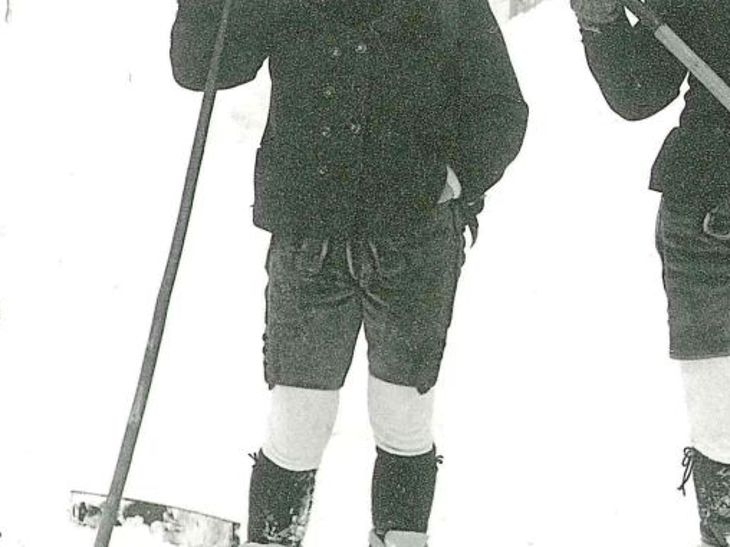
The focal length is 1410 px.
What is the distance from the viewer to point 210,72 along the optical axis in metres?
3.53

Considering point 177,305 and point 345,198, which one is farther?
point 177,305

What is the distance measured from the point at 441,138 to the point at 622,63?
49cm

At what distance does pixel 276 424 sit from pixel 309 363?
0.18 meters

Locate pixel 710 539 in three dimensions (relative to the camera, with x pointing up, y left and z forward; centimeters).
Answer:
(-69, -89, 363)

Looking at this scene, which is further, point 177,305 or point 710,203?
point 177,305

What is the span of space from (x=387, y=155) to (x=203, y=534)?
69.9 inches

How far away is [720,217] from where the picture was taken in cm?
350

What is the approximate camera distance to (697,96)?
360 cm

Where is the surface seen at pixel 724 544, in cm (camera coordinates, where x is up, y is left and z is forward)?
(-70, -92, 360)

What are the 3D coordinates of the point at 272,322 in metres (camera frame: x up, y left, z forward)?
(-0.12, 0.23, 3.57)

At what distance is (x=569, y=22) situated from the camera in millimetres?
8553

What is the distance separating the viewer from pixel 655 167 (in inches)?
143

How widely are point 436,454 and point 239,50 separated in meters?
1.16

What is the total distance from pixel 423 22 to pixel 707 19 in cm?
73

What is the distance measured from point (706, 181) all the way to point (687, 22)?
1.36ft

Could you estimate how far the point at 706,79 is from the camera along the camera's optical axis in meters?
3.37

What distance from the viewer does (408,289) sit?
3.51 meters

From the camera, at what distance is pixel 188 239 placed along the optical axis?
27.4ft

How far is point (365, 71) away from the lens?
3443 mm
